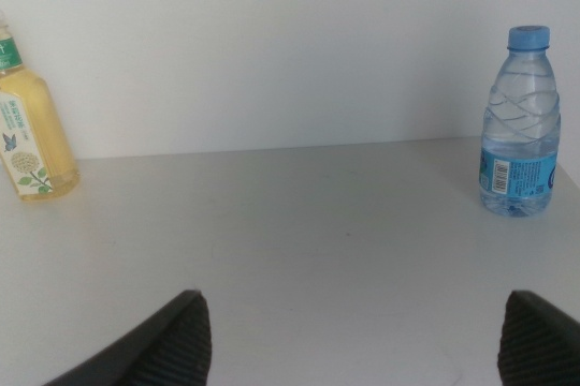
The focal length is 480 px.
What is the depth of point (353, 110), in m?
0.62
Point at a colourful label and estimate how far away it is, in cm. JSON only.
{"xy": [515, 177], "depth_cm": 41.8}
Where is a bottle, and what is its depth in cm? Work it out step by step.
Location: (521, 130)
Opposite edges: (513, 216), (530, 26)
Apparent size = √((530 − 513)² + (216 − 26)²) = 191 px
Physical size ≈ 16.5 cm
Depth = focal length × physical size ÷ apparent size = 480 × 16.5 ÷ 191 = 41.5 cm
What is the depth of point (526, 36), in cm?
38.5
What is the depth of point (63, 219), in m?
0.53
